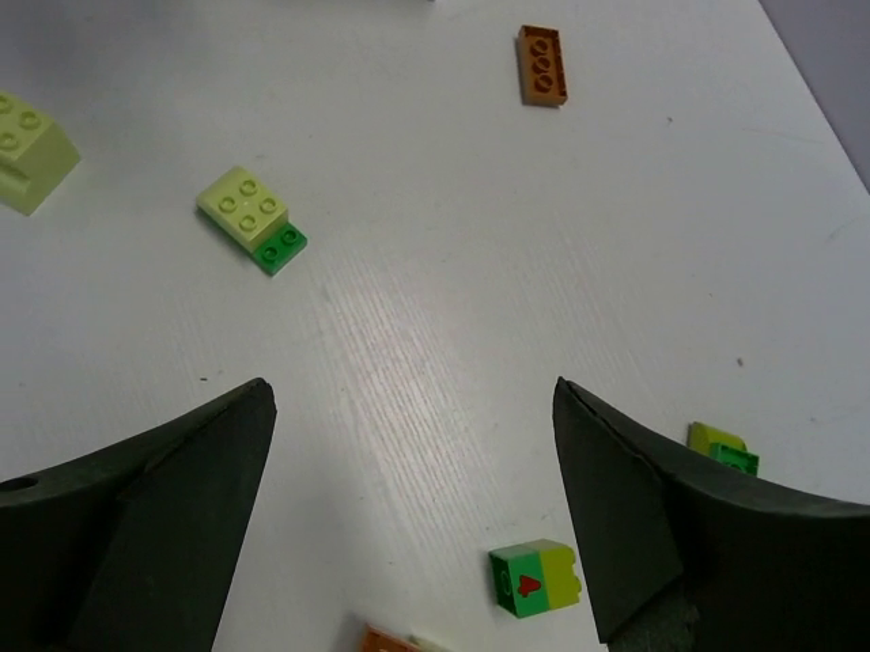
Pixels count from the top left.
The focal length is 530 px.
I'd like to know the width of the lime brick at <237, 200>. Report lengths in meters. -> 0.044 meters
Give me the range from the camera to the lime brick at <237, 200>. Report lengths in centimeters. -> 31.1 centimeters
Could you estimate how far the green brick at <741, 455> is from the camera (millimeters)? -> 349 millimeters
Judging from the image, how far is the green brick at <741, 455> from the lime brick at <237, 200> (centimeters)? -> 35.8 centimeters
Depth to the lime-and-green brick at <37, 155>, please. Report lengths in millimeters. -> 291 millimeters
